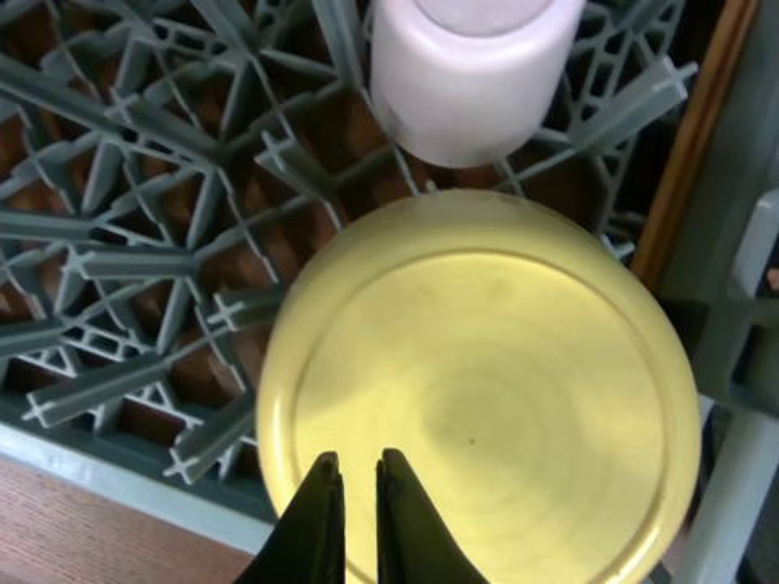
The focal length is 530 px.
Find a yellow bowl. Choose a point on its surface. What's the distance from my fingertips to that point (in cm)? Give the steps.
Where the fingertips would meet: at (359, 479), depth ~ 9.5 cm
Yellow bowl: at (477, 351), depth ~ 12.7 cm
Forward = object depth - fingertip depth = 12.7 - 9.5 = 3.2 cm
Right of the fingertips ~ 2.8 cm
Down from the fingertips ~ -2.0 cm
Total distance = sqrt(forward**2 + right**2 + down**2) = sqrt(3.2**2 + 2.8**2 + (-2.0)**2) = 4.7 cm
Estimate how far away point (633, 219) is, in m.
0.220
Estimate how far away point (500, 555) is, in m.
0.127
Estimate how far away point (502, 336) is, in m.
0.126
